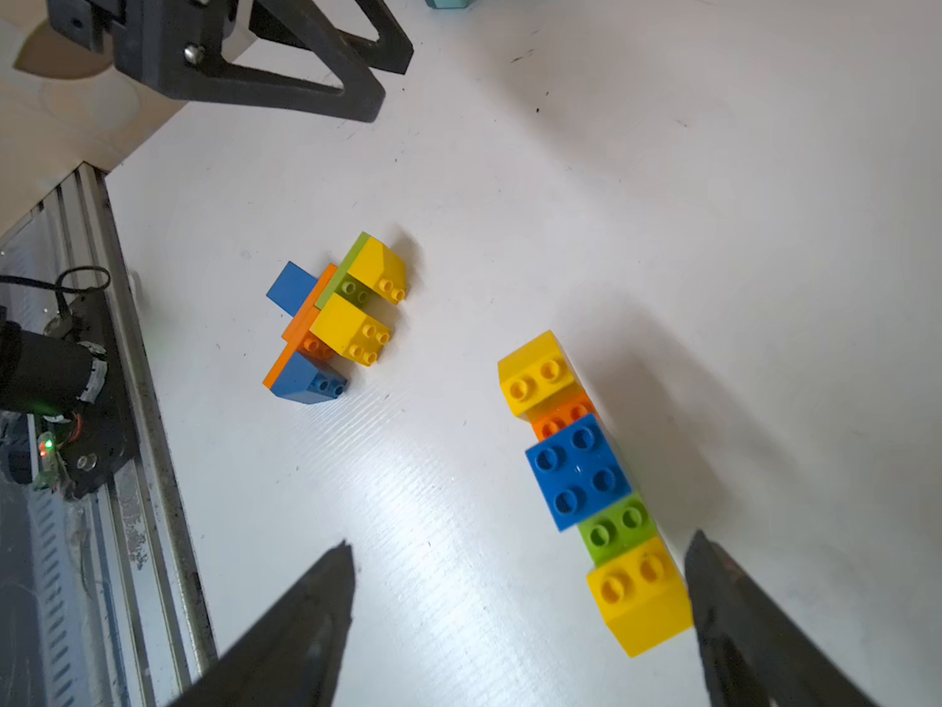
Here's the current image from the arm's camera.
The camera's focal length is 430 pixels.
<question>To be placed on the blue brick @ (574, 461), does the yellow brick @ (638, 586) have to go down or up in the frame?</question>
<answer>up</answer>
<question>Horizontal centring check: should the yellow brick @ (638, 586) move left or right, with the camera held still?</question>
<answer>left</answer>
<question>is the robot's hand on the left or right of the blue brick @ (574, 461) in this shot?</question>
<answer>left</answer>
